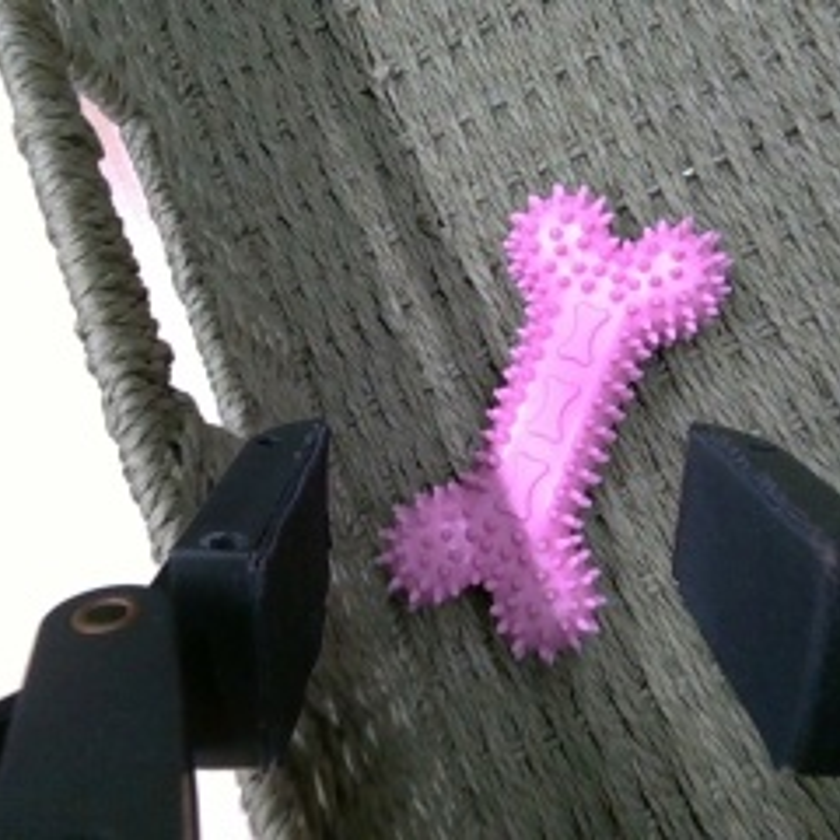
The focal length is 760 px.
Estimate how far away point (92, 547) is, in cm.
24.2
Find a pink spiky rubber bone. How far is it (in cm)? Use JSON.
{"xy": [617, 295], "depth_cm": 18.9}
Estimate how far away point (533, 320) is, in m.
0.198
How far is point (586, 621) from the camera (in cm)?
18.3
